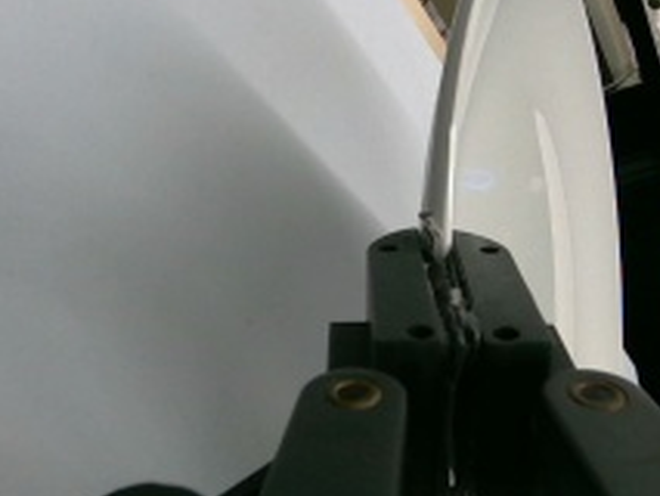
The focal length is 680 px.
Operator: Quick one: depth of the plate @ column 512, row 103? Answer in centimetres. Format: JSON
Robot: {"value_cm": 21.6}
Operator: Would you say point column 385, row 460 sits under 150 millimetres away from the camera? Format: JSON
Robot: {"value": true}
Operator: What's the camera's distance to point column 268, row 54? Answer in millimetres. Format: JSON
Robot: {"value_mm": 233}
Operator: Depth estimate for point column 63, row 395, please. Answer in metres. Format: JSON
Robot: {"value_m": 0.131}
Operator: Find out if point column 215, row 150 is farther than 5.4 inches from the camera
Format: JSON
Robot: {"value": true}
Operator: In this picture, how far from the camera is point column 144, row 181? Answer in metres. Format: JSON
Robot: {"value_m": 0.165}
